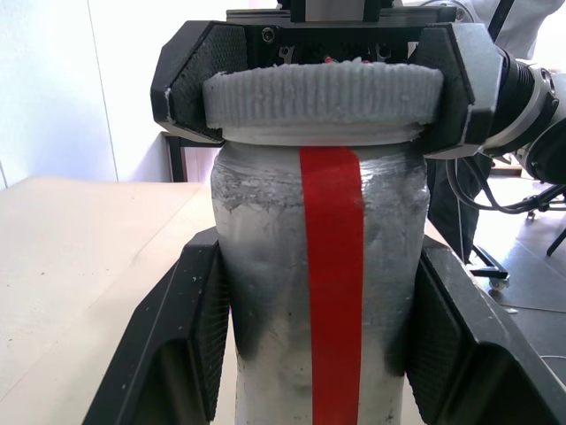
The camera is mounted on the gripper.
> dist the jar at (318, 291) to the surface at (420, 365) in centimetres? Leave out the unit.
2.8
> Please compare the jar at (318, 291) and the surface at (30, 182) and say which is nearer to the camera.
jar at (318, 291)
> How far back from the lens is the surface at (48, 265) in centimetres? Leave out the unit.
41.4
